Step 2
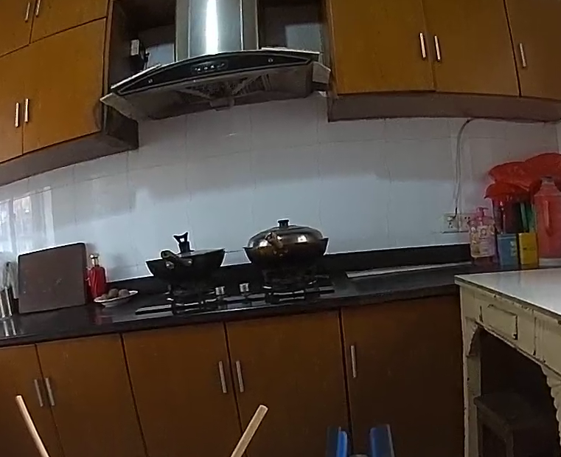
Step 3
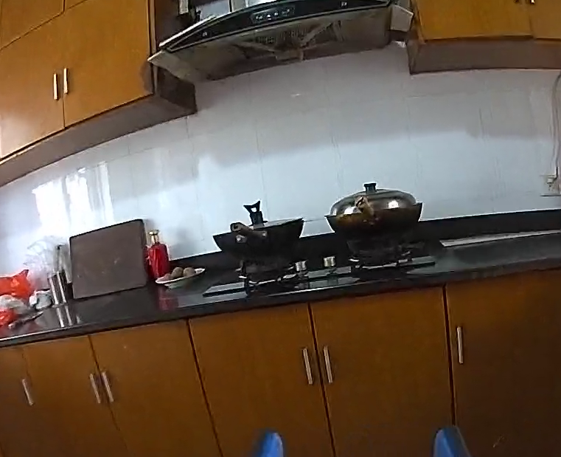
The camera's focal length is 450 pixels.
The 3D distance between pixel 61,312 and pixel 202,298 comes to 3 ft.
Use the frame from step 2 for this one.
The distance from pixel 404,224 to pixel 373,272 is 1 ft.
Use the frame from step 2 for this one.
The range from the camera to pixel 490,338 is 4 ft.
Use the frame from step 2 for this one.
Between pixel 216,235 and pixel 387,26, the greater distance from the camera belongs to pixel 216,235.
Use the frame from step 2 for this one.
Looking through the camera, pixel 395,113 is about 6 ft away.
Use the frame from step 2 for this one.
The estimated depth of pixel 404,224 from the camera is 7 ft.
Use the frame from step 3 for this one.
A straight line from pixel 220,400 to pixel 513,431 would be 3 ft long.
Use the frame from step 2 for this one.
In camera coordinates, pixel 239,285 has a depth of 6 ft.
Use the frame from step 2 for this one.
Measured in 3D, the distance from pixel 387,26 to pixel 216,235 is 4 ft.
